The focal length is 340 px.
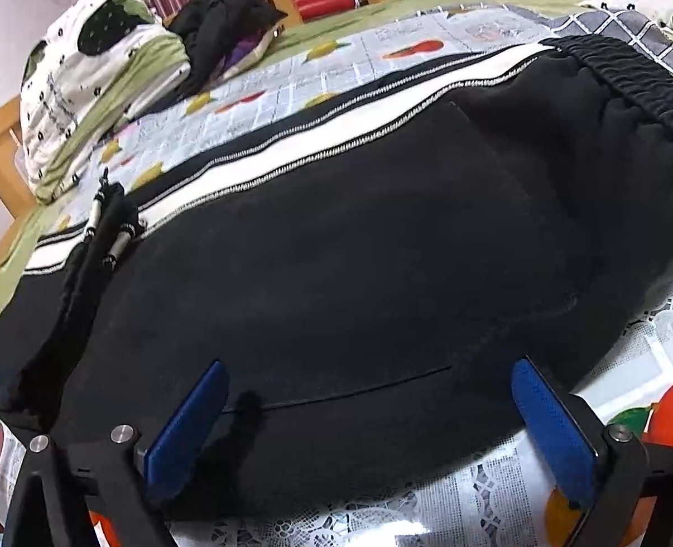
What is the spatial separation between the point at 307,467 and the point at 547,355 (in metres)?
0.087

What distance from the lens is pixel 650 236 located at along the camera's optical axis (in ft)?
0.285

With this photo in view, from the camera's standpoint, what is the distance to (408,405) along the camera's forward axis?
10.3cm

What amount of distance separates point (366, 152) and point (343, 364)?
0.427 feet

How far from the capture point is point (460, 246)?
0.128 m

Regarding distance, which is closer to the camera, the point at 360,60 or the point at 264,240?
the point at 264,240

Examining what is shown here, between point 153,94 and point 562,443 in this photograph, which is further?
point 153,94

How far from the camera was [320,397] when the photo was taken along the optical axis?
0.377 ft

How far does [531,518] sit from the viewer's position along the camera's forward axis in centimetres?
7.0

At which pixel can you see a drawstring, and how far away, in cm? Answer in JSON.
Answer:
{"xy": [109, 224], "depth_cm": 23.7}

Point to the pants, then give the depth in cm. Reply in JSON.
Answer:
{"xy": [374, 263], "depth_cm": 13.9}

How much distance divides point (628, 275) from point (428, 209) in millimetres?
89

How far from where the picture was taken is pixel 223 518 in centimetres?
10.2

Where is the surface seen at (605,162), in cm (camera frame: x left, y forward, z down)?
(-11.1, 10.5, -4.6)

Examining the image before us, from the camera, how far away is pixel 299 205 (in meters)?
0.189

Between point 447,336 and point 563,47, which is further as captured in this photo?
point 563,47

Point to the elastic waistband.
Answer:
(658, 101)

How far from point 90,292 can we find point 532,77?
0.319 meters

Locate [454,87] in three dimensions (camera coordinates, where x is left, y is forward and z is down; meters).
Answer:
(-0.070, 0.178, -0.113)

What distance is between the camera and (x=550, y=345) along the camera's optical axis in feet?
0.314
